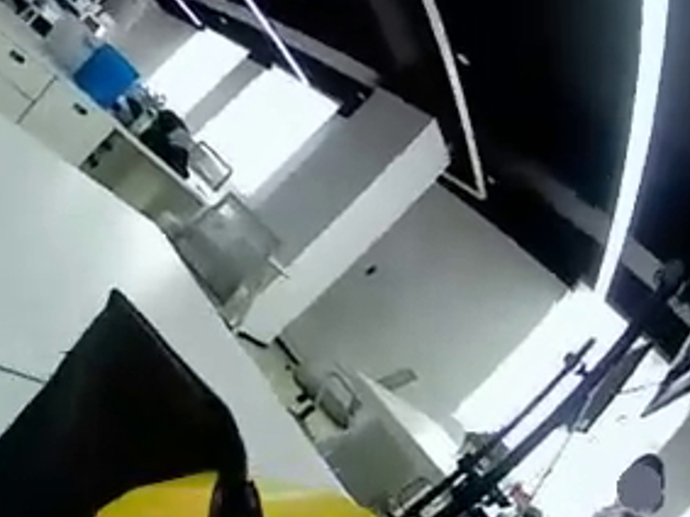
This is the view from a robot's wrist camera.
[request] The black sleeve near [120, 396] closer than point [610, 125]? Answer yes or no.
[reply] yes
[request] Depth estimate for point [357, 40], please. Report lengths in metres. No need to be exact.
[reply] Point [357, 40] sits about 4.3 m away.
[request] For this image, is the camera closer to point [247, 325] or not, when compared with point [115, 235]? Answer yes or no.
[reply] no
